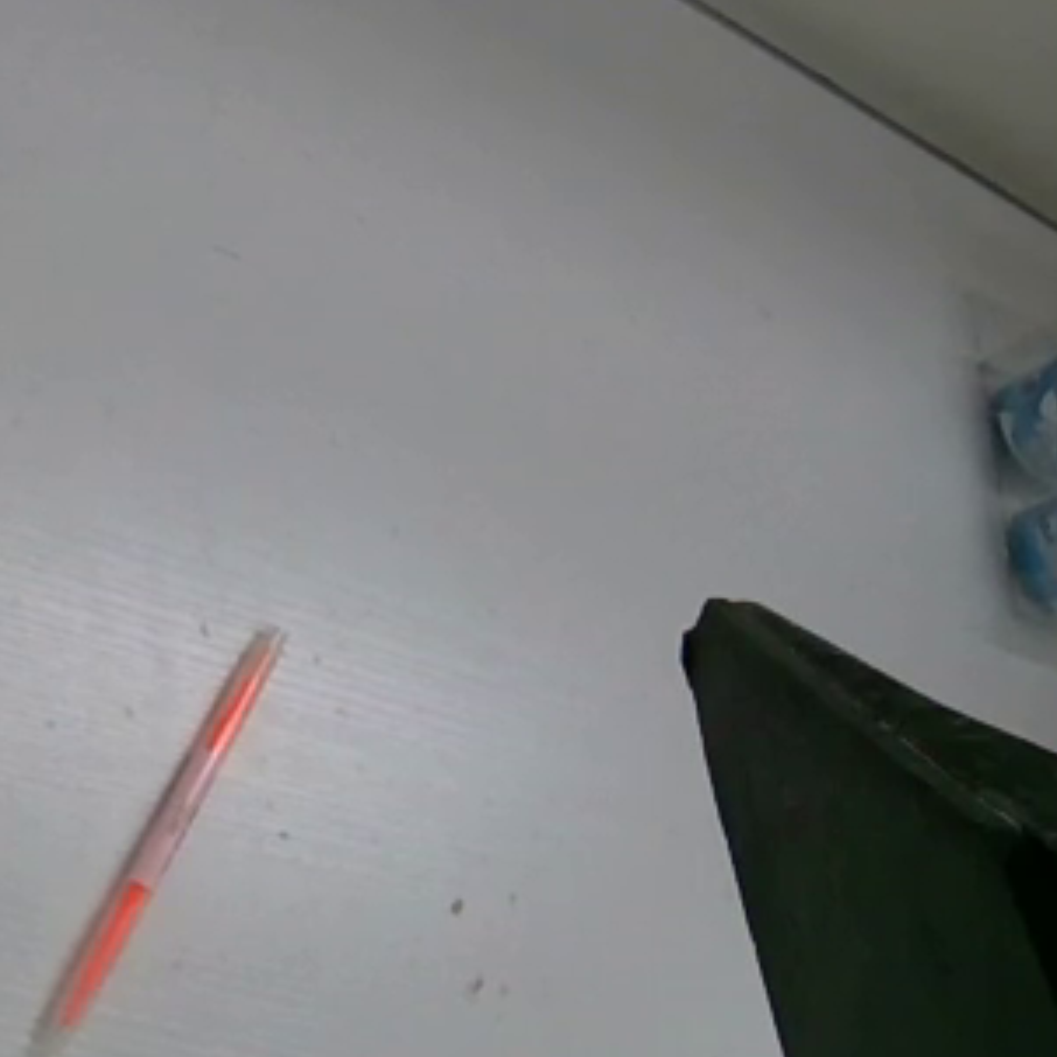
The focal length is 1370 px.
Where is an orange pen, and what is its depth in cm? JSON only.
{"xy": [173, 817], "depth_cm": 43.5}
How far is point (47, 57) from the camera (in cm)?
51.2
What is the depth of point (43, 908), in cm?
40.7
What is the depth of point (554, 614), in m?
0.541
